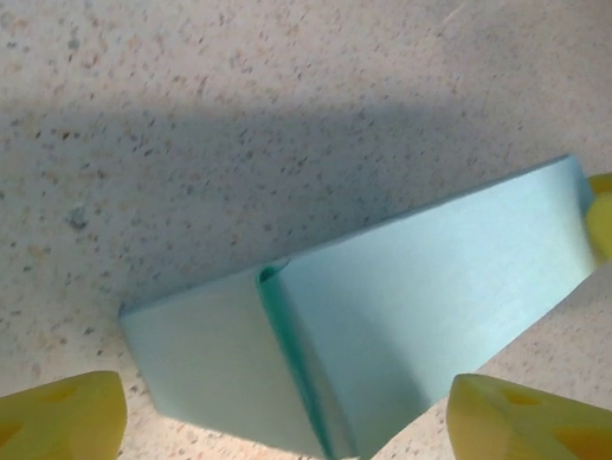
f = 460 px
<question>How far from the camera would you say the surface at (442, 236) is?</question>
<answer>12.3cm</answer>
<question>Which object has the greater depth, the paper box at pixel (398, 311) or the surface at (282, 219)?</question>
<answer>the surface at (282, 219)</answer>
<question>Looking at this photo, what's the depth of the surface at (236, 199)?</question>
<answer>20.6cm</answer>
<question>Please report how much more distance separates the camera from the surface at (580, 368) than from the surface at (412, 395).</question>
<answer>24.8cm</answer>
